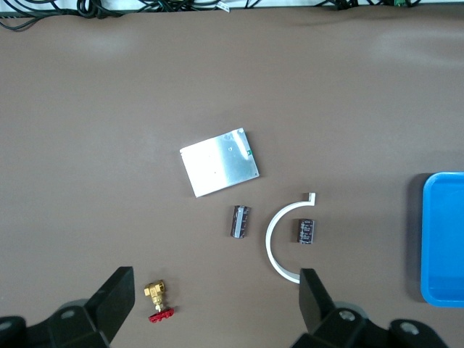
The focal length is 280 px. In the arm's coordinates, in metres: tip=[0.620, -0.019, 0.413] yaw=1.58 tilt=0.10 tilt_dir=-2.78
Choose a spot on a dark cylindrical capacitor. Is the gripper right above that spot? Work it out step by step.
Dark cylindrical capacitor: pixel (241, 212)
Going straight down, the gripper lands at: (236, 210)
Offset right in the image ≈ 0.008 m
Offset up in the image ≈ -0.004 m
Image right, in the arm's axes = (cos(yaw), sin(yaw)) = (cos(1.58), sin(1.58)) = (-0.009, 1.000)
Image up, in the arm's axes = (-sin(yaw), cos(yaw)) = (-1.000, -0.009)
Move = offset right × image right + offset up × image up = 0.008 × (-0.009, 1.000) + (-0.004) × (-1.000, -0.009) = (0.004, 0.008) m
New position = tip + move = (0.620, -0.019) + (0.004, 0.008) = (0.624, -0.011) m
Distance to move = √(0.004² + 0.008²) = 0.009 m
Lined up (within 0.02 m)? 0.009 < 0.02, so yes
